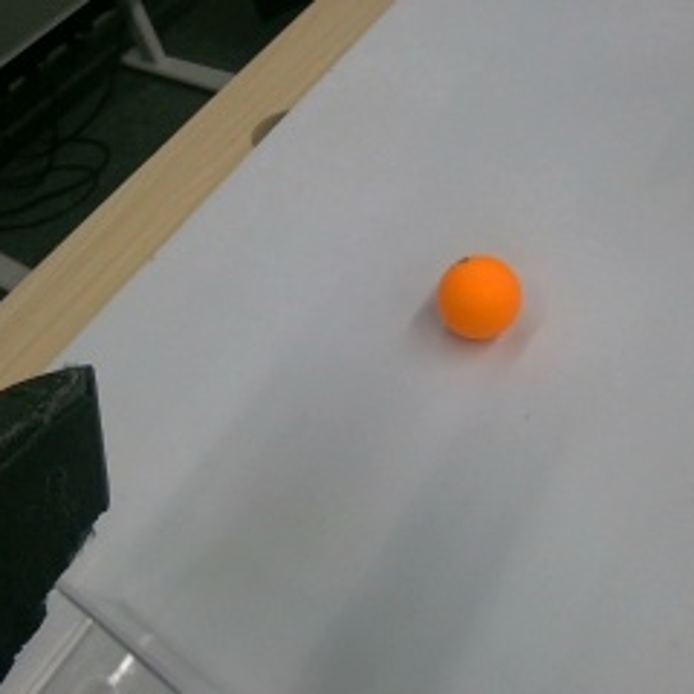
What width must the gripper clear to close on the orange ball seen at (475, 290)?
4.1 centimetres
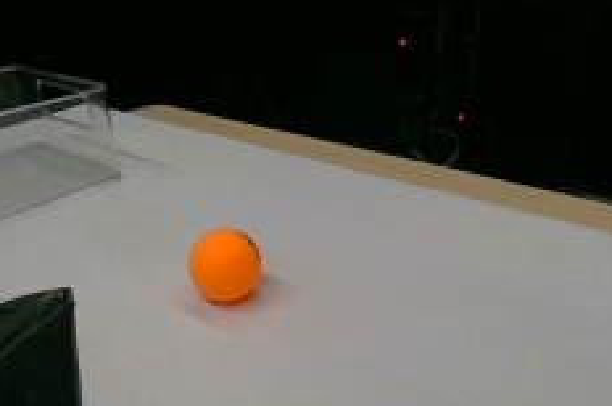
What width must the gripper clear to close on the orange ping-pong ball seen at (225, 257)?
3.8 centimetres
